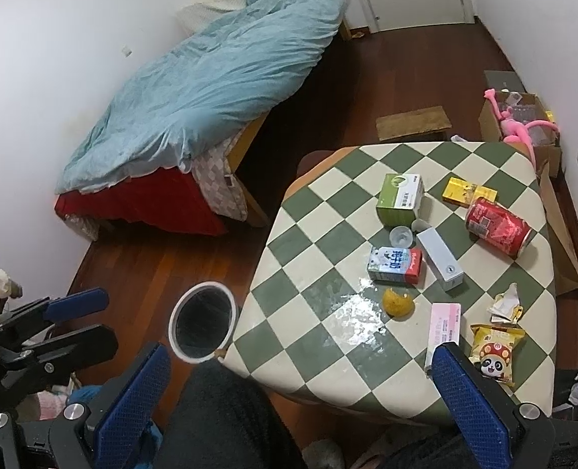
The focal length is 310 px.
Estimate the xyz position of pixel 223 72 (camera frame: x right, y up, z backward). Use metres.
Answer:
(-0.288, 0.707, -1.210)

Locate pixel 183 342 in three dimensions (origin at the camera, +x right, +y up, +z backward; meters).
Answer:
(-0.329, -0.327, -0.888)

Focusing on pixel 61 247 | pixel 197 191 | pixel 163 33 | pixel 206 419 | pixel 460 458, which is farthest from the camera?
pixel 163 33

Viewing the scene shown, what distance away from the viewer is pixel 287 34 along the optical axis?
4.490 feet

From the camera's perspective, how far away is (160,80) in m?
1.788

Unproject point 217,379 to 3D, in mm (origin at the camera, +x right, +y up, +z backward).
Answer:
(-133, -262, -517)

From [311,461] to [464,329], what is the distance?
0.562 metres

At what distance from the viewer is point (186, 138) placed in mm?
876

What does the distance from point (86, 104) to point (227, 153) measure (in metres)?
1.739

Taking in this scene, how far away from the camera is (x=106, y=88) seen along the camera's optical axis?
200.0 centimetres

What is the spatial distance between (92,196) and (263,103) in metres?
1.126

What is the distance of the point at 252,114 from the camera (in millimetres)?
1029

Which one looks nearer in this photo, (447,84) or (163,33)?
(447,84)

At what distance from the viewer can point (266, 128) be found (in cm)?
185.0

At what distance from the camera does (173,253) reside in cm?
154.0

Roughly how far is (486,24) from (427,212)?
216.8cm

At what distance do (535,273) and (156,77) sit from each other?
2.260 m

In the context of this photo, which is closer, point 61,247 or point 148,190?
point 148,190

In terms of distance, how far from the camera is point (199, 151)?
925mm

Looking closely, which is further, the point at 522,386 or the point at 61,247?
the point at 61,247

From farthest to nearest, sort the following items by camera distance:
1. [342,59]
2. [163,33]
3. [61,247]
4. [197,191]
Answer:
[163,33] > [342,59] > [61,247] > [197,191]

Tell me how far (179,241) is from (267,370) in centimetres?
121.4

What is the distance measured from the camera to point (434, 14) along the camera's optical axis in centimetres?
193.3
